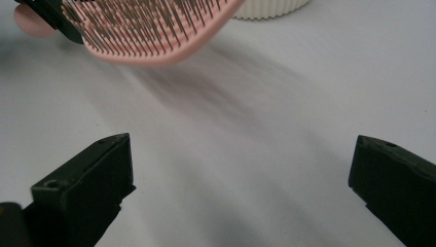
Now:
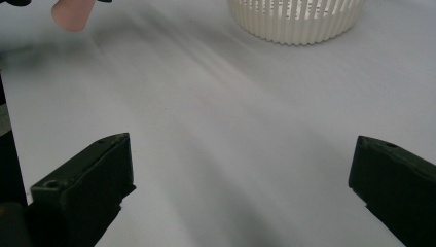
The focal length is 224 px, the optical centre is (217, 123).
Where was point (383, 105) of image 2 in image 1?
[341, 65]
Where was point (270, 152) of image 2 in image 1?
[236, 114]
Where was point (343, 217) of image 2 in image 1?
[307, 165]
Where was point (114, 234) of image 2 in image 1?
hidden
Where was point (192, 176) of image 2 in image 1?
[158, 143]
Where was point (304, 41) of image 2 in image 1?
[266, 14]
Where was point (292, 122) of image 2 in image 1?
[256, 86]
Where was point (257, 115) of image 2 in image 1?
[222, 83]
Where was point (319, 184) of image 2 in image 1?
[283, 138]
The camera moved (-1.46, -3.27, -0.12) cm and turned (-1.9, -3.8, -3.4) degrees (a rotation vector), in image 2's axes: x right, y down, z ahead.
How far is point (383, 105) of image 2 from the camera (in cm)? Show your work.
Same point in image 1: (341, 65)
Lens distortion: small
With the camera's turn undone = (341, 65) rotated by (1.9, 3.8, 3.4) degrees = (366, 63)
Shift in y = 63 - 105 = -42 px
Pixels from centre = 63 - 123 = -60 px
Depth = (focal length * move down - pixels from centre * move ahead) / shift = (224 * (-3.27) - (-60) * (-0.12)) / (-42) = (-732.48 - 7.2) / (-42) = -739.68 / (-42) = 17.6 cm
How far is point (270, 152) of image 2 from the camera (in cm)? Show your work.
Same point in image 1: (236, 114)
Lens distortion: small
With the camera's turn undone = (236, 114) rotated by (1.9, 3.8, 3.4) degrees = (252, 108)
Shift in y = 108 - 152 = -44 px
Pixels from centre = 108 - 123 = -15 px
Depth = (focal length * move down - pixels from centre * move ahead) / shift = (224 * (-3.27) - (-15) * (-0.12)) / (-44) = (-732.48 - 1.8) / (-44) = -734.28 / (-44) = 16.7 cm
